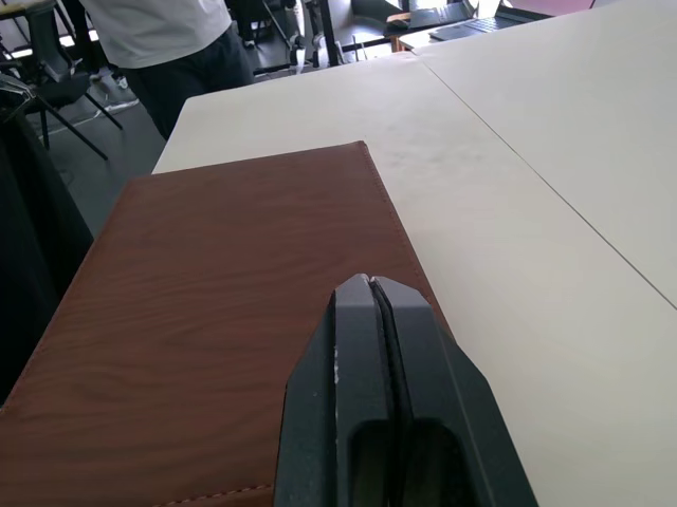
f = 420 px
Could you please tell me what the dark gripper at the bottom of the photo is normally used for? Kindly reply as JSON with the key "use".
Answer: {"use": "grasping and holding objects"}
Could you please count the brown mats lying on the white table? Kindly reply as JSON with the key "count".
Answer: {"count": 1}
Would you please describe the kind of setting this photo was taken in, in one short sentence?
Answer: It appears to be an indoor workspace, such as an office or lab, with tables, chairs and laptops.
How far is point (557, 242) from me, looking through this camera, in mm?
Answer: approximately 287 millimetres
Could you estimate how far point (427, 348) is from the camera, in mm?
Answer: approximately 68 millimetres
